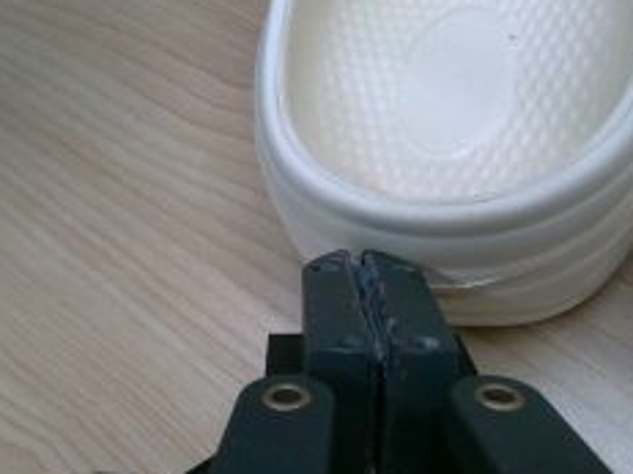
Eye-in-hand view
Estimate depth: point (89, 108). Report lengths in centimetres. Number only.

20.6

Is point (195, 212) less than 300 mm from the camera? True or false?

true

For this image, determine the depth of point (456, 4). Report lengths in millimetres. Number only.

120

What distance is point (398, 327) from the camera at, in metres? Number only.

0.079

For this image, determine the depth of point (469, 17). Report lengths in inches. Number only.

4.6

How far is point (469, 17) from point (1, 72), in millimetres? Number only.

188

